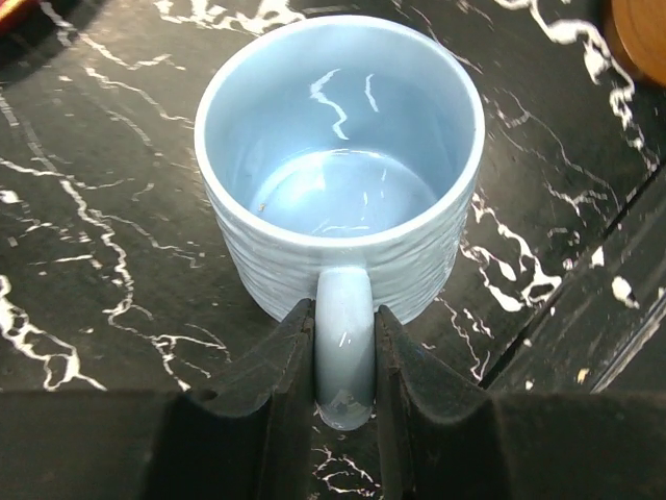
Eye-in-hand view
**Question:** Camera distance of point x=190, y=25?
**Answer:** Roughly 9.6 in from the viewpoint.

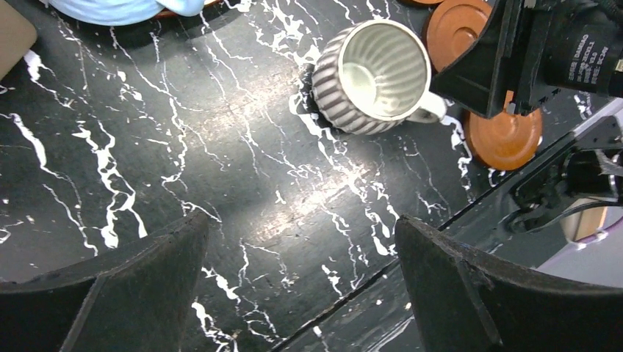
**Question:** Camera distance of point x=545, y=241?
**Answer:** Roughly 16.5 in from the viewpoint.

